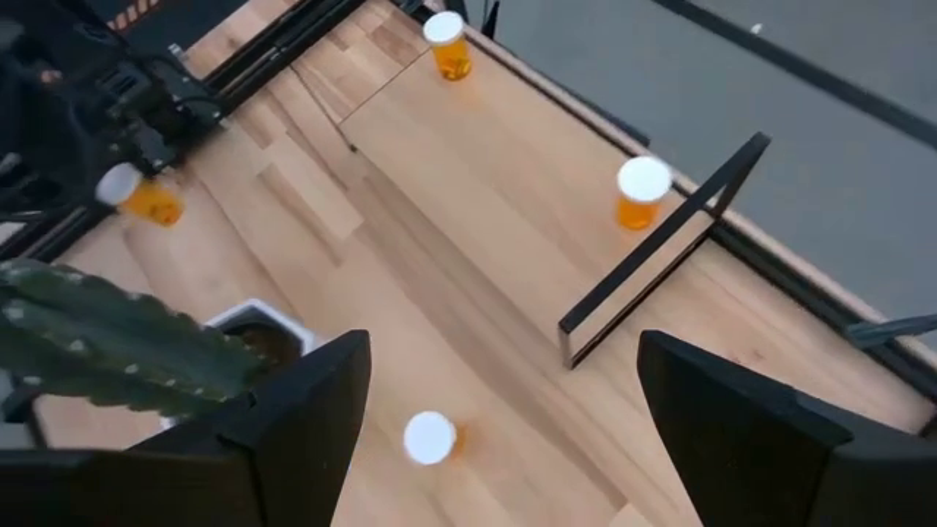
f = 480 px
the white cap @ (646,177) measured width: 4.4 centimetres
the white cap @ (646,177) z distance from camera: 41.3 centimetres
